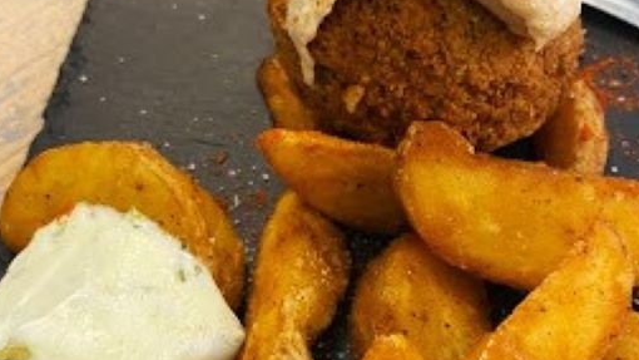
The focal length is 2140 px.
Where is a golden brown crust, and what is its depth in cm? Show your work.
Location: (420, 62)
Endpoints: (272, 28), (561, 93)
Size in pixels = √((561 − 272)² + (93 − 28)²) = 296 px
Real size ≈ 6.8 cm
Depth = focal length × real size ÷ size in pixels = 2140 × 6.8 ÷ 296 = 49.2 cm
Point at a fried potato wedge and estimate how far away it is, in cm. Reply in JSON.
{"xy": [281, 351], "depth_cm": 45.8}
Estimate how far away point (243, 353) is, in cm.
46.7
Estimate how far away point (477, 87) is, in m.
0.49
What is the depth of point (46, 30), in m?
0.62
